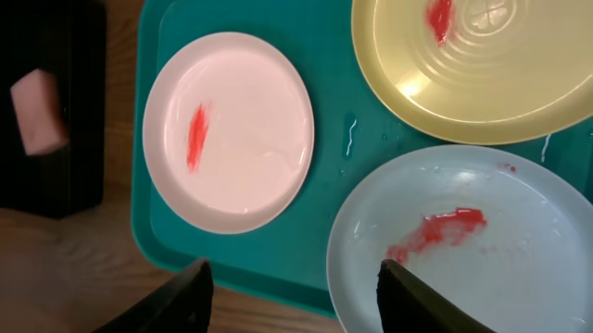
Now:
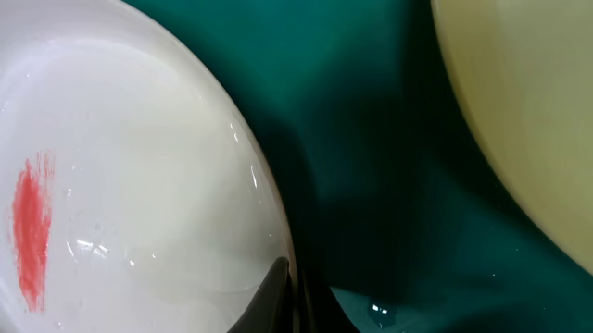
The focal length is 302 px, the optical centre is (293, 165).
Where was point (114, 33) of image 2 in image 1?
[253, 50]
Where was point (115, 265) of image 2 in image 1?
[239, 143]
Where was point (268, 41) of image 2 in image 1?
[310, 54]
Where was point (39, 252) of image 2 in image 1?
[202, 142]
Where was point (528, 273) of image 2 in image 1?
[396, 133]
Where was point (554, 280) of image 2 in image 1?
[404, 135]
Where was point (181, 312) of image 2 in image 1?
[267, 161]
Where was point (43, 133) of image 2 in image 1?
[214, 89]
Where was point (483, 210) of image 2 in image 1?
[381, 111]
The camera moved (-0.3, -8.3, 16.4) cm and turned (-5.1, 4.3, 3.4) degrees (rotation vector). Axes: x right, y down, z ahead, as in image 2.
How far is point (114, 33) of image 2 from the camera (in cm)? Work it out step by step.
In image 1: (253, 50)
Lens distortion: small
Corrected for the turn = (253, 50) rotated by (5.1, -4.3, -3.4) degrees = (220, 20)
Shift in x = 220 - 114 = 106 px
Pixels from centre = 220 - 293 = -73 px
Depth = (focal length * move right - pixels from centre * move ahead) / shift = (302 * (-0.3) - (-73) * 16.4) / 106 = (-90.6 - (-1197.2)) / 106 = 1106.6 / 106 = 10.4 cm
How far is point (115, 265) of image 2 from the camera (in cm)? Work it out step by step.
In image 1: (239, 143)
Lens distortion: small
Corrected for the turn = (239, 143) rotated by (5.1, -4.3, -3.4) degrees = (213, 119)
Shift in y = 119 - 265 = -146 px
Pixels from centre = 119 - 165 = -46 px
Depth = (focal length * move down - pixels from centre * move ahead) / shift = (302 * (-8.3) - (-46) * 16.4) / (-146) = (-2506.6 - (-754.4)) / (-146) = -1752.2 / (-146) = 12.0 cm
